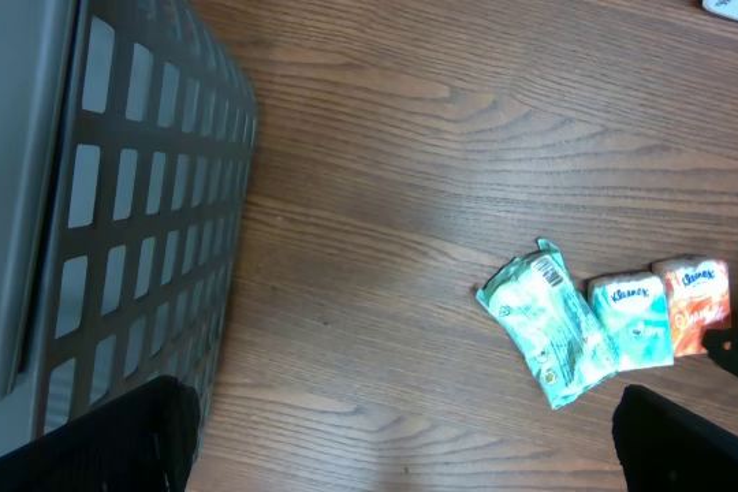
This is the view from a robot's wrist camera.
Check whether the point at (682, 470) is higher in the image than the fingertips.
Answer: no
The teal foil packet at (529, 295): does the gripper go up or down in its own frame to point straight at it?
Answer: down
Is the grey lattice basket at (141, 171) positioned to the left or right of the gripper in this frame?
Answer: left
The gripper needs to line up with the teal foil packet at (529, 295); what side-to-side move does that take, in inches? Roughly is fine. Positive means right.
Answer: 4
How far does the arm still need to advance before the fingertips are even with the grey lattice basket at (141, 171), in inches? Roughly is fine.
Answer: 4
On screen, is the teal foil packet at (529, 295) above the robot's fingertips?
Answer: yes
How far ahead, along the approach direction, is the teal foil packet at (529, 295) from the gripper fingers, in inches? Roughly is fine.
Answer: 9
